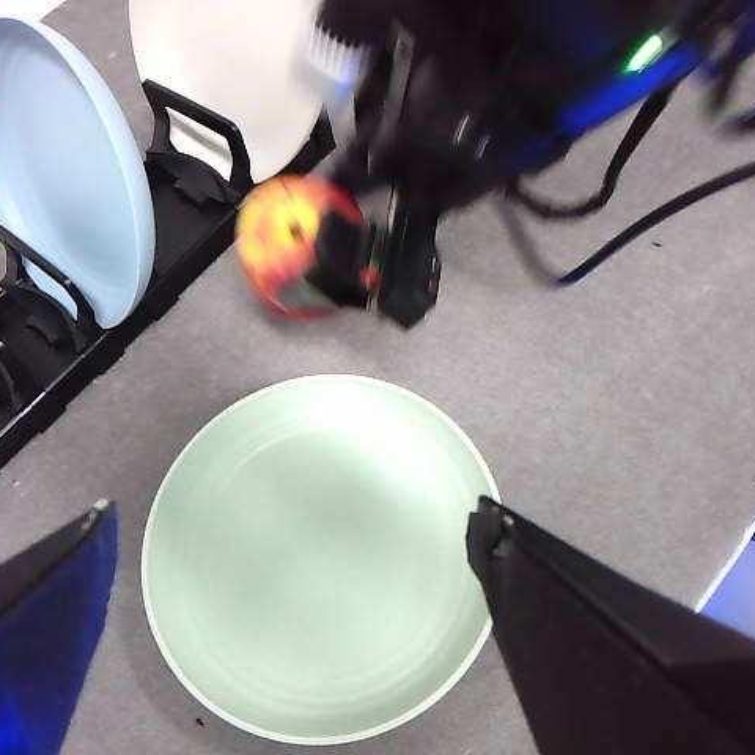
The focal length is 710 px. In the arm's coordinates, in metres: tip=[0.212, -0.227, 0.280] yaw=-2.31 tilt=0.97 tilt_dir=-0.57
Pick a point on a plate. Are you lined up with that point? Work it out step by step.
Plate: pixel (318, 609)
Spot straight below the gripper: (432, 733)
Gap right in the image ≈ -0.055 m
Gap up in the image ≈ 0.062 m
Image right, in the arm's axes = (cos(yaw), sin(yaw)) = (cos(-2.31), sin(-2.31)) = (-0.674, -0.739)
Image up, in the arm's axes = (-sin(yaw), cos(yaw)) = (0.739, -0.674)
Move = gap right × image right + gap up × image up = -0.055 × (-0.674, -0.739) + 0.062 × (0.739, -0.674) = (0.083, -0.001) m
Target = tip + move = (0.212, -0.227) + (0.083, -0.001) = (0.295, -0.228) m
Length of the move = √(0.083² + (-0.001)²) = 0.083 m
Lined up (within 0.02 m)? 0.083 ≥ 0.02, so no
